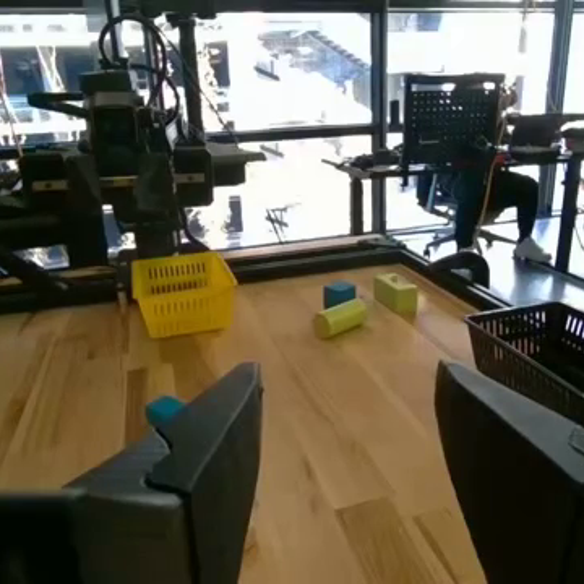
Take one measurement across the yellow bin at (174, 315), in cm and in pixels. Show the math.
Real span ≈ 10.2 cm
Edge pixels: (139, 300), (232, 289)
Apparent span = √((232 − 139)² + (300 − 289)²) = 94 px
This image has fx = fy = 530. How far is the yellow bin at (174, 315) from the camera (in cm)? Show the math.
Distance from the camera = focal length × real span / apparent span = 530 × 10.2 / 94 = 57.5 cm
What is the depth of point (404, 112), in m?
2.411
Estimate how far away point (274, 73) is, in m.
3.381
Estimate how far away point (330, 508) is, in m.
0.339
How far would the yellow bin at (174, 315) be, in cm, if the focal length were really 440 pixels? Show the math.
Distance from the camera = focal length × real span / apparent span = 440 × 10.2 / 94 = 47.7 cm
